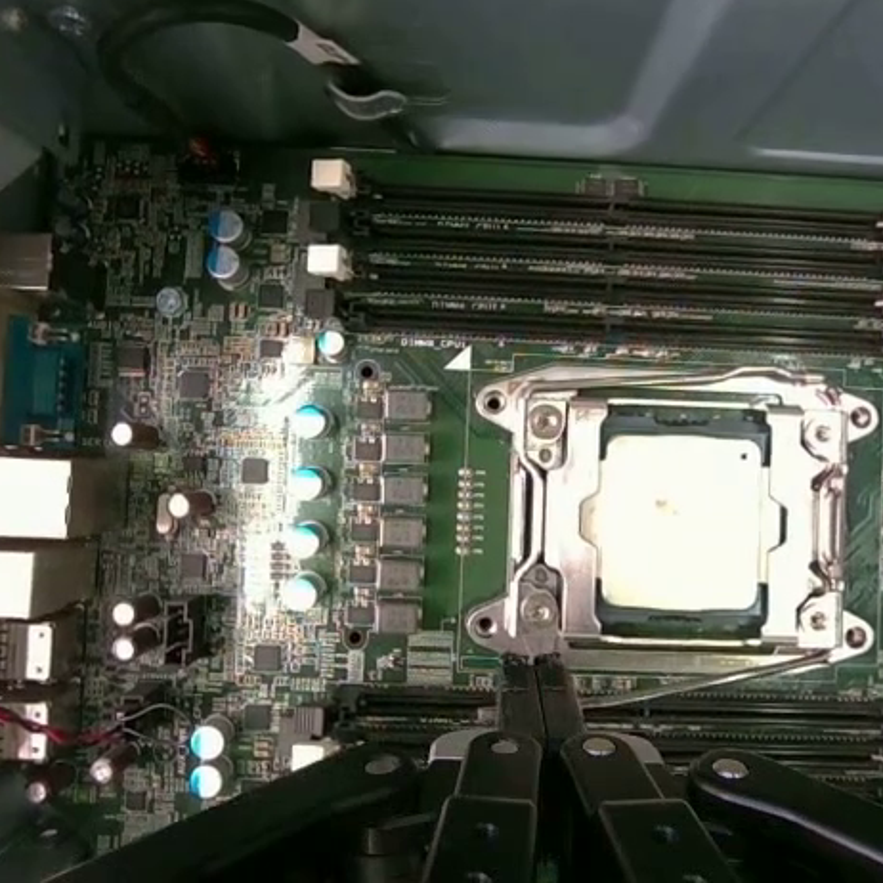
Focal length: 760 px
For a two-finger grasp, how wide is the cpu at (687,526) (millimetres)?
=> 44 mm
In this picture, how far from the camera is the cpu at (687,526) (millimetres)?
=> 187 mm
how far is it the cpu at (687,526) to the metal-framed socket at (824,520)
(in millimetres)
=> 36 mm
